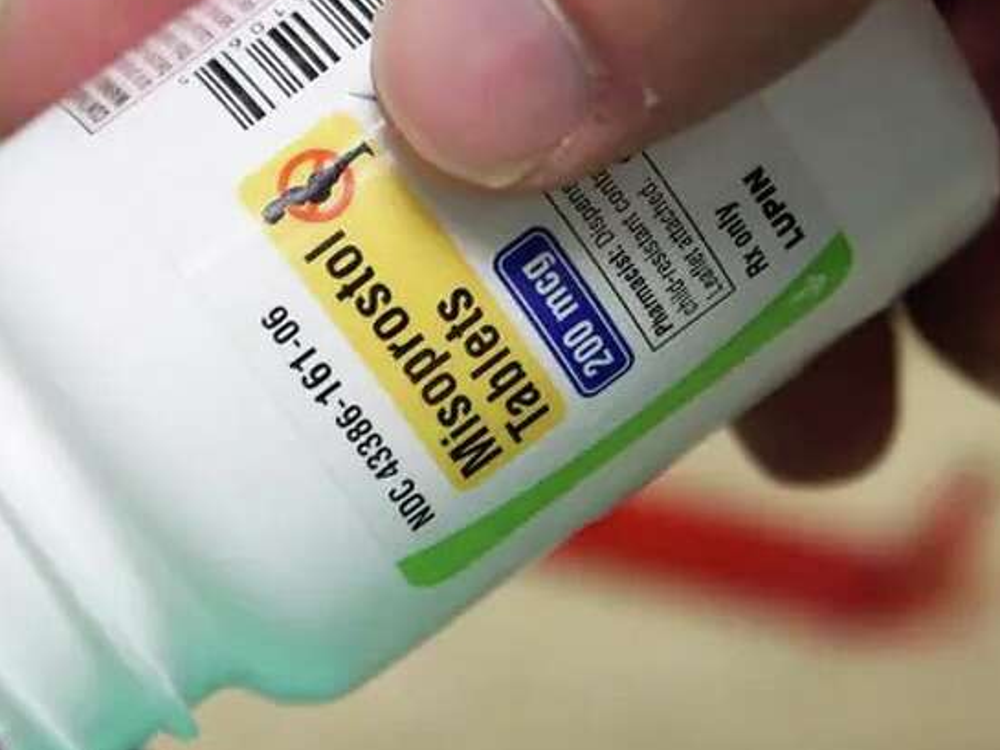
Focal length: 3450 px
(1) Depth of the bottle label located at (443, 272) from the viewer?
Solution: 0.215 m.
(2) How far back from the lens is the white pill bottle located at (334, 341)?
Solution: 0.213 m.
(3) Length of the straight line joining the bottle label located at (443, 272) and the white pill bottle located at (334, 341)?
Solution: 0.008 m.
